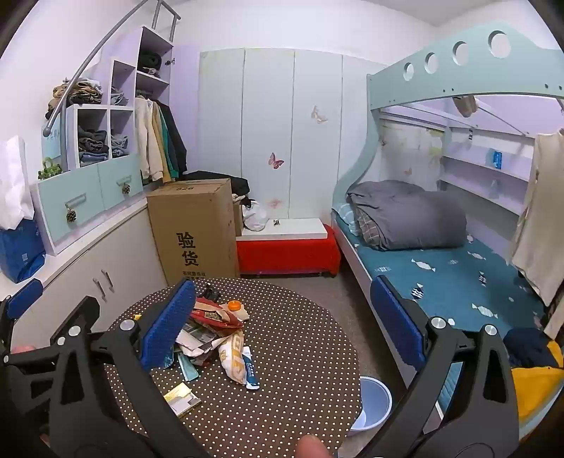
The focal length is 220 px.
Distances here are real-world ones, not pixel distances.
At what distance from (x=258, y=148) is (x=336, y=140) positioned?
0.631 meters

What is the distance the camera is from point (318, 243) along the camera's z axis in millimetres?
1566

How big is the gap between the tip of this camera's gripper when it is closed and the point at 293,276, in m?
1.654

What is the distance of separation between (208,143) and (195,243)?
0.888 m

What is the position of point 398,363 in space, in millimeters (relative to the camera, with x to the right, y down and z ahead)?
(477, 602, 652)

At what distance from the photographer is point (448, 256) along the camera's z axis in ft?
3.707

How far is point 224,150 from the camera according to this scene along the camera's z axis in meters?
1.643

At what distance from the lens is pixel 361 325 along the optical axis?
3.921 ft

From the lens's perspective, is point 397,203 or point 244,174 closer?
point 397,203

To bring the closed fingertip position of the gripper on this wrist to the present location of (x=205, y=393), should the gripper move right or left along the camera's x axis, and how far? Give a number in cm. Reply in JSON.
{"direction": "left", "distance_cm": 13.5}

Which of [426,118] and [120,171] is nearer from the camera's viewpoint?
[120,171]

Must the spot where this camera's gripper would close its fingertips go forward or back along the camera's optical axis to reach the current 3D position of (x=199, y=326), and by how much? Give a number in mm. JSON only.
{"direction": "forward", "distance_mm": 207}

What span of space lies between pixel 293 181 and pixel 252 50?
3.832 feet

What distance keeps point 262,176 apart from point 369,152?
921 millimetres

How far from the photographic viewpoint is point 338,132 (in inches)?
63.99

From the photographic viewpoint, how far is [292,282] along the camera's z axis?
1654 mm

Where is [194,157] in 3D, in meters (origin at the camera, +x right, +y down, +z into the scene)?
(-0.707, -0.484, 1.587)

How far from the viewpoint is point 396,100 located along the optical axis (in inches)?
43.21

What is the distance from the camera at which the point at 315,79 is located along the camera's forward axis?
146.6cm

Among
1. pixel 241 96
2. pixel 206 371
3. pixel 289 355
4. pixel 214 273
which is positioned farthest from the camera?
pixel 241 96

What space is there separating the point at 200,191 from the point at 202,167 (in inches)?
27.89

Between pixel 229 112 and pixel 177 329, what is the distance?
1.743m

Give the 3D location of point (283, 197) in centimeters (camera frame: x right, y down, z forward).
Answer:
(0.6, -16.9, 181.3)

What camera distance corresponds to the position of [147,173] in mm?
1115

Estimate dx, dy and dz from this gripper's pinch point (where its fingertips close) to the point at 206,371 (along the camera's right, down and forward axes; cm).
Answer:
(-13.8, 23.9, 17.0)

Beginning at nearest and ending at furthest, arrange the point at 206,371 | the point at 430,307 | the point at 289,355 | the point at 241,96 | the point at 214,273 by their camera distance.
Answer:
1. the point at 206,371
2. the point at 289,355
3. the point at 430,307
4. the point at 214,273
5. the point at 241,96

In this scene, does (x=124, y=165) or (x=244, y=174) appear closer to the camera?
(x=124, y=165)
